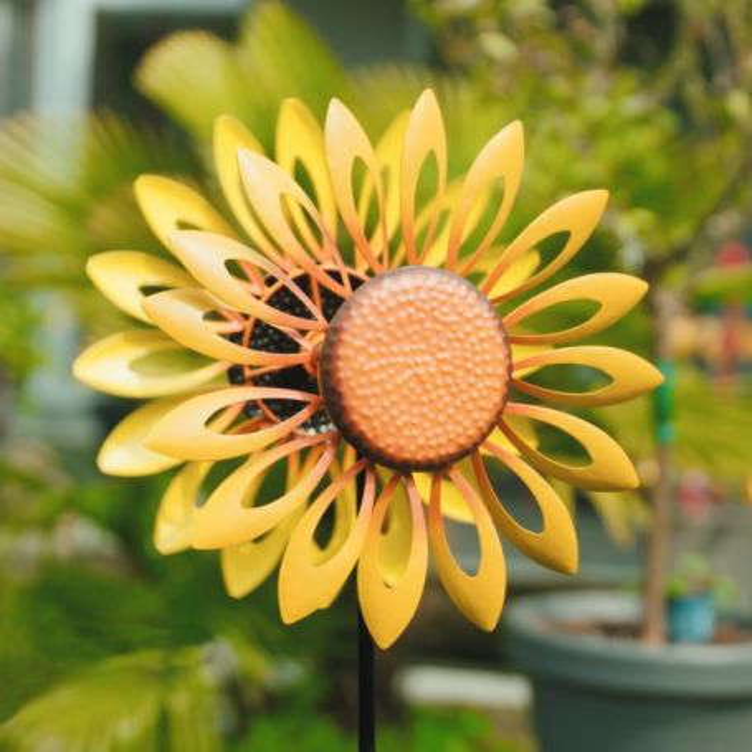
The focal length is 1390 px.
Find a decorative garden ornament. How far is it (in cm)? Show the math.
Position in the image: (357, 364)
Endpoints: (104, 255), (625, 488)
Apparent span = √((625 − 104)² + (488 − 255)²) = 571 px
True span ≈ 35.2 cm
Depth = focal length × true span ÷ apparent span = 1390 × 35.2 ÷ 571 = 85.7 cm
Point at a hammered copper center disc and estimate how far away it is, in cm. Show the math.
Position in the image: (415, 369)
Endpoints: (400, 468), (430, 268)
Apparent span = √((430 − 400)² + (468 − 268)²) = 202 px
True span ≈ 12.1 cm
Depth = focal length × true span ÷ apparent span = 1390 × 12.1 ÷ 202 = 83.3 cm
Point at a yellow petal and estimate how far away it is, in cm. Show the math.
Position in the image: (218, 445)
Endpoints: (146, 442), (323, 402)
Apparent span = √((323 − 146)² + (442 − 402)²) = 181 px
True span ≈ 10.6 cm
Depth = focal length × true span ÷ apparent span = 1390 × 10.6 ÷ 181 = 81.4 cm
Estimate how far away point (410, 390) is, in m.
0.826
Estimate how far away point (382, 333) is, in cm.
82.3
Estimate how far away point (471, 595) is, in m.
0.838
